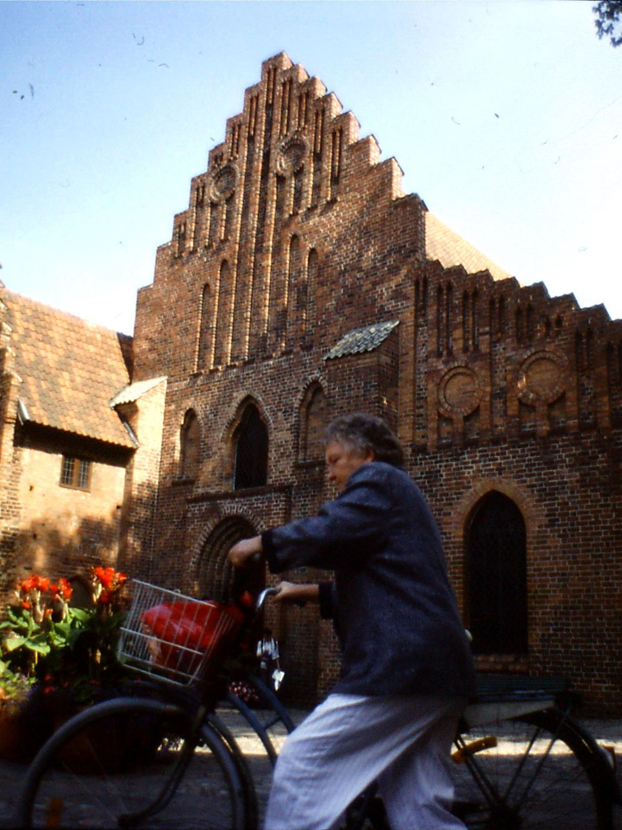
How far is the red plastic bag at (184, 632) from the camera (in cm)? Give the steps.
Edge pixels: (140, 617), (241, 617)
Actual span ≈ 37.8 cm
Span in pixels = 241 - 140 = 101 px
Focal length ≈ 820 px
Depth = focal length × actual span / span in pixels = 820 × 37.8 / 101 = 306.9 cm
